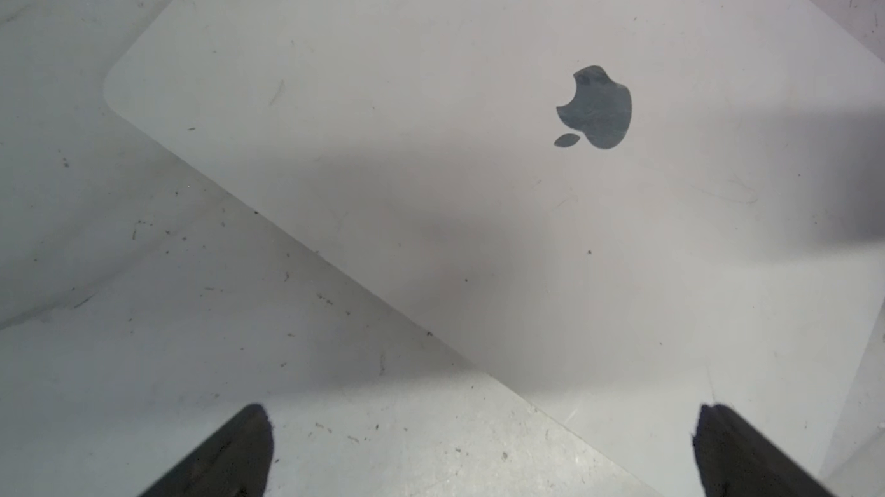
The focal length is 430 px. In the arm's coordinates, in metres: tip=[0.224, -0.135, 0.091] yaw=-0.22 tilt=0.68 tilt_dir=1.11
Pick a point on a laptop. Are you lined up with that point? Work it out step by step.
Laptop: pixel (419, 75)
Going straight down, the gripper lands at: (456, 363)
Offset right in the picture ≈ -0.018 m
Offset up in the picture ≈ 0.103 m
Picture right, in the arm's axes = (cos(yaw), sin(yaw)) = (cos(-0.22), sin(-0.22)) = (0.976, -0.218)
Picture up, in the arm's axes = (-sin(yaw), cos(yaw)) = (0.218, 0.976)
Move = offset right · picture right + offset up · picture up = -0.018 · (0.976, -0.218) + 0.103 · (0.218, 0.976) = (0.005, 0.104) m
Target = tip + move = (0.224, -0.135) + (0.005, 0.104) = (0.229, -0.031) m
Distance to move = √(0.005² + 0.104²) = 0.104 m
Lined up (within 0.02 m)? 0.104 ≥ 0.02, so no
